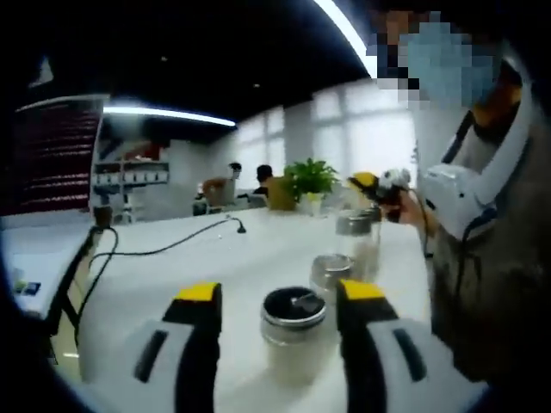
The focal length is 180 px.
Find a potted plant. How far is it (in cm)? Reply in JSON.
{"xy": [311, 178], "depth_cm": 114.3}
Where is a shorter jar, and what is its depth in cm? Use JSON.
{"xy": [291, 324], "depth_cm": 8.8}
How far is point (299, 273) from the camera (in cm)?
33.1
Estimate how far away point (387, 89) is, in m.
1.952
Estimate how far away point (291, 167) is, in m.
1.233
